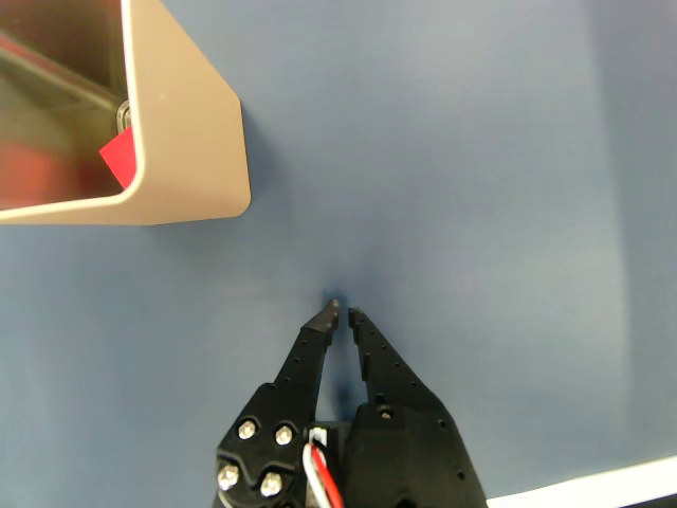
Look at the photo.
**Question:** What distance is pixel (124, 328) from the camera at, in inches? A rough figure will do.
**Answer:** 6in

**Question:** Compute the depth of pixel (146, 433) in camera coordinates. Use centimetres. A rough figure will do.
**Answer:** 15cm

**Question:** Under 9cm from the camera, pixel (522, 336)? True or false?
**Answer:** false

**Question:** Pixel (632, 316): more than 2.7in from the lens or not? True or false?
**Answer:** true

